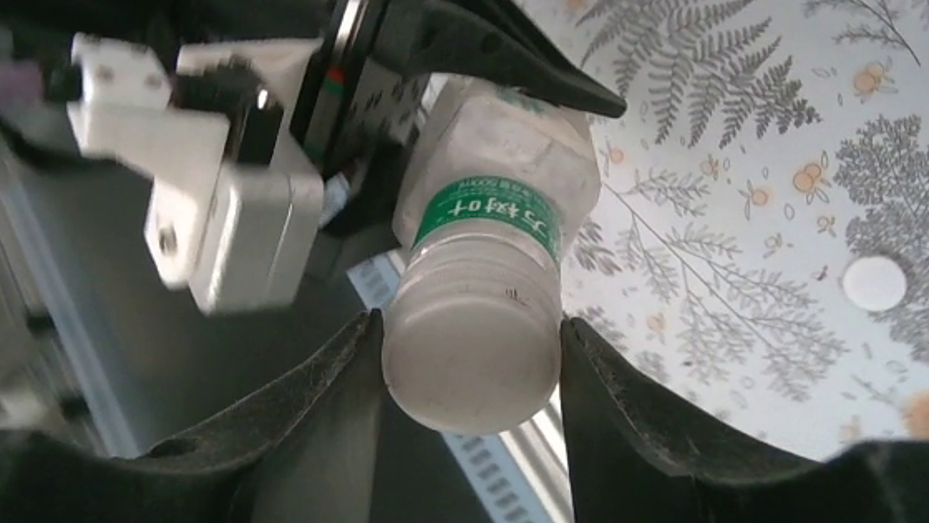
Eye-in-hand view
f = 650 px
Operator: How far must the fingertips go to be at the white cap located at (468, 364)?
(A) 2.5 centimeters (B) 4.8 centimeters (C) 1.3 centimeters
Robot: (C) 1.3 centimeters
